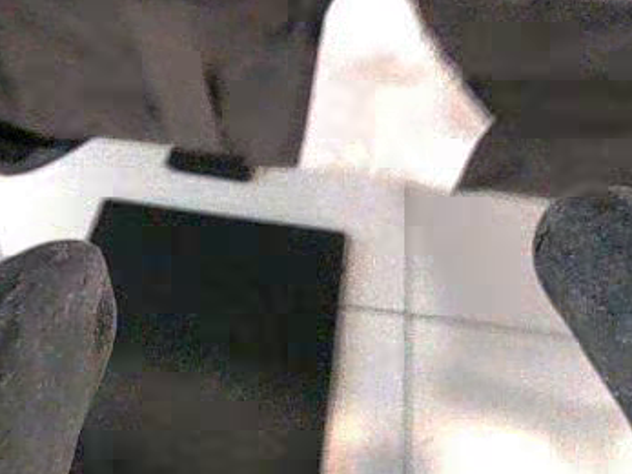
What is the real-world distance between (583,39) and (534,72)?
0.041 ft

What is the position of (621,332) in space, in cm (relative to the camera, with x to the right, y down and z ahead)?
(3.5, 1.1, 8.9)

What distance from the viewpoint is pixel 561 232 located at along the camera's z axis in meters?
0.101

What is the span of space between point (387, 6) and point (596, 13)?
1.60 inches

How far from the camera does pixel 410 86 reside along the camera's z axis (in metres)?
0.162

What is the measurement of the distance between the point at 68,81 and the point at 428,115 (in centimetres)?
8.9

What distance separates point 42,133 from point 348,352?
640 millimetres

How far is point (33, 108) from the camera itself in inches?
7.42

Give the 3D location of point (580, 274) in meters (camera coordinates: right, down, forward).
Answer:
(0.033, 0.005, 0.097)

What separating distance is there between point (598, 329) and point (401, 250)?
0.780 meters

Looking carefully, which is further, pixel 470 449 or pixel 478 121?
pixel 470 449

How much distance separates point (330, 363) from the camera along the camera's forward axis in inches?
31.15

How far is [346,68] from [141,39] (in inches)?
1.87

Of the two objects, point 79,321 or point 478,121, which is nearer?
point 79,321

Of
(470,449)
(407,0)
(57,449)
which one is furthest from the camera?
(470,449)

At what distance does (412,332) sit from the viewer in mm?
833

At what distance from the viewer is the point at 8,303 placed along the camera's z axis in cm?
7.5

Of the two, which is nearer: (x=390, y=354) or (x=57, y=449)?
(x=57, y=449)

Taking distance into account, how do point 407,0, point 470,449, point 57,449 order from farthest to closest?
point 470,449 > point 407,0 > point 57,449

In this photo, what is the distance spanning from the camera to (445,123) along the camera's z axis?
0.171 m

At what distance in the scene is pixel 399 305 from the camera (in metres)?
0.837

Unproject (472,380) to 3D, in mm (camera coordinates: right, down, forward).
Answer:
(165, 150, 815)

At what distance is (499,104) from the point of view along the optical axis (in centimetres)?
16.8
